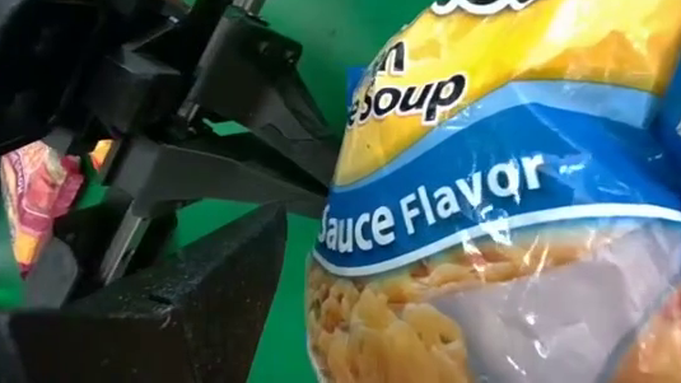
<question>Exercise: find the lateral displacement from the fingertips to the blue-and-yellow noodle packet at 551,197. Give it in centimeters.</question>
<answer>1.9 cm to the right</answer>
